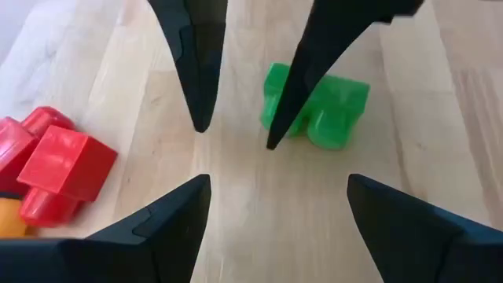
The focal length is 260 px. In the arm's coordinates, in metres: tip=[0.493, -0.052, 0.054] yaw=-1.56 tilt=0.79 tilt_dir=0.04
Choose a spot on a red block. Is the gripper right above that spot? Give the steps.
Red block: pixel (67, 168)
Spot straight below the gripper: (273, 211)
Offset right in the picture: about -0.119 m
Offset up in the picture: about 0.020 m
Picture right, in the arm's axes = (cos(yaw), sin(yaw)) = (cos(-1.56), sin(-1.56)) = (0.011, -1.000)
Picture up, in the arm's axes = (-sin(yaw), cos(yaw)) = (1.000, 0.011)
Move = offset right * picture right + offset up * picture up = -0.119 * (0.011, -1.000) + 0.020 * (1.000, 0.011) = (0.019, 0.119) m
New position = tip + move = (0.493, -0.052) + (0.019, 0.119) = (0.512, 0.067) m
Distance to move = sqrt(0.019^2 + 0.119^2) = 0.121 m
Lined up (within 0.02 m)? 0.121 >= 0.02, so no
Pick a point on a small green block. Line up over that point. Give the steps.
Small green block: pixel (332, 110)
Spot straight below the gripper: (273, 211)
Offset right in the picture: about 0.037 m
Offset up in the picture: about 0.053 m
Picture right, in the arm's axes = (cos(yaw), sin(yaw)) = (cos(-1.56), sin(-1.56)) = (0.011, -1.000)
Picture up, in the arm's axes = (-sin(yaw), cos(yaw)) = (1.000, 0.011)
Move = offset right * picture right + offset up * picture up = 0.037 * (0.011, -1.000) + 0.053 * (1.000, 0.011) = (0.053, -0.036) m
New position = tip + move = (0.493, -0.052) + (0.053, -0.036) = (0.546, -0.088) m
Distance to move = sqrt(0.053^2 + (-0.036)^2) = 0.064 m
Lined up before the move (within 0.02 m)? 0.064 >= 0.02, so no
